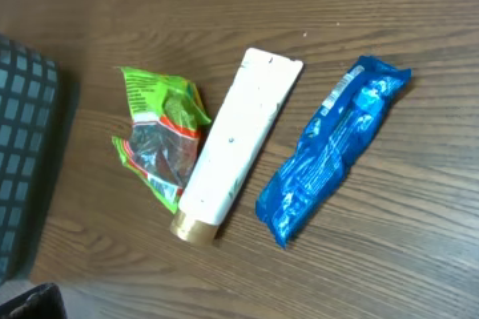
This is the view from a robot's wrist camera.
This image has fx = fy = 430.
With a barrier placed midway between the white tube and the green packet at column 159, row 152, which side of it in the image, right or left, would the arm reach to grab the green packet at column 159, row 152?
left
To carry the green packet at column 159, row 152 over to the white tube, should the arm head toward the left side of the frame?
no
